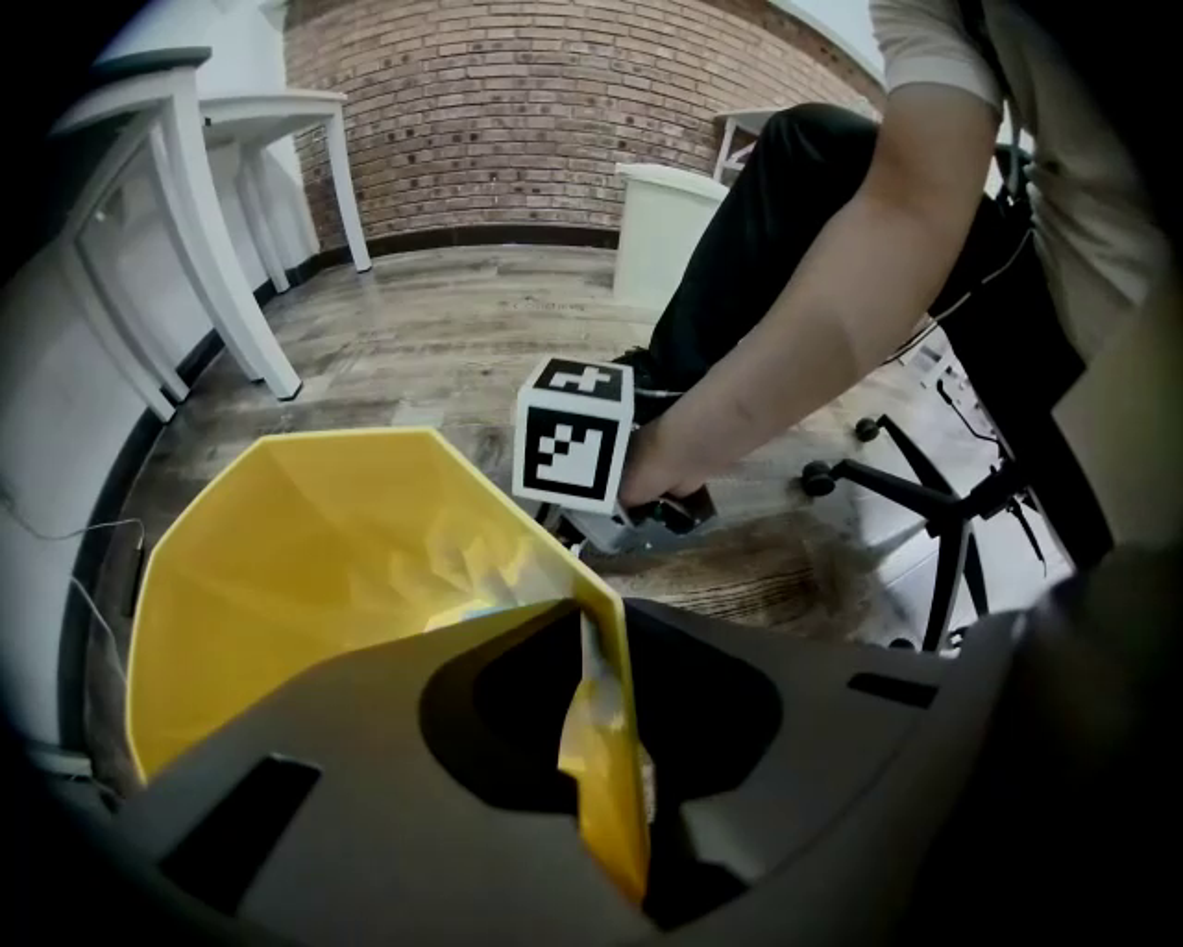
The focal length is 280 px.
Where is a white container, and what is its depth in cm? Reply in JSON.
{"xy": [655, 265], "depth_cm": 71.8}
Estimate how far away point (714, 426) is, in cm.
16.8
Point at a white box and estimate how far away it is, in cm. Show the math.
Location: (573, 426)
Edges: (517, 427), (627, 440)
Size in the image = √((627 - 517)² + (440 - 427)²) = 111 px
Physical size ≈ 6.1 cm
Depth = focal length × physical size / size in the image = 280 × 6.1 / 111 = 15.4 cm
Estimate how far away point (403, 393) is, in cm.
48.7
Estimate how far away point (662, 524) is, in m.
0.204
